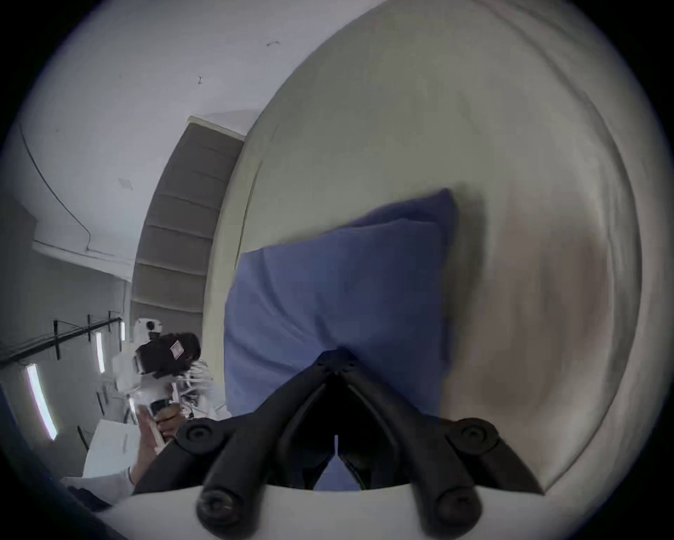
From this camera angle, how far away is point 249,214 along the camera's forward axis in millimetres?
347

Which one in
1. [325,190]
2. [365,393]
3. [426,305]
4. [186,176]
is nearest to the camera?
[365,393]

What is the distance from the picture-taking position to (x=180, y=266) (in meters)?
0.672

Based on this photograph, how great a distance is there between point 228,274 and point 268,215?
200 mm

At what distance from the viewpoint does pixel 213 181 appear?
78.5 centimetres

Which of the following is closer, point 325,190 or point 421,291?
point 421,291

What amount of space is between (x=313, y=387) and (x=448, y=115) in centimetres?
17.4

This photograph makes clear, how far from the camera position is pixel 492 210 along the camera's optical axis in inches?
2.93

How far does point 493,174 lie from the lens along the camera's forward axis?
74 mm

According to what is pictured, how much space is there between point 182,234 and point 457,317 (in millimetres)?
958

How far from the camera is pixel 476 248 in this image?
0.266ft

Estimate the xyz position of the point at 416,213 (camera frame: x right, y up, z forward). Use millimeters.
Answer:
(45, 32, 103)

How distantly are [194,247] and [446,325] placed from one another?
93.3 cm

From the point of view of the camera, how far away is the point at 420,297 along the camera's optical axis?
0.093 metres

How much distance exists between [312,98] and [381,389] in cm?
40.5

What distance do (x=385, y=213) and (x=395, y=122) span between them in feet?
0.280

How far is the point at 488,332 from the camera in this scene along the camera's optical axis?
0.235 ft

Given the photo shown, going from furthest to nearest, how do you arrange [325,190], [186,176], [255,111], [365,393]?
[255,111], [186,176], [325,190], [365,393]

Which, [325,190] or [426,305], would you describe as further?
[325,190]

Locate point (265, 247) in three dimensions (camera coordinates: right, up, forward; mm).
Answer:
(-88, 28, 234)

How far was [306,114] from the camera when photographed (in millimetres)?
261

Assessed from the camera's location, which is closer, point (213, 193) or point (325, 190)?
point (325, 190)

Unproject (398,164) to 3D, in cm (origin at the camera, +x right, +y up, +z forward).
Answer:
(4.2, 7.2, 11.9)
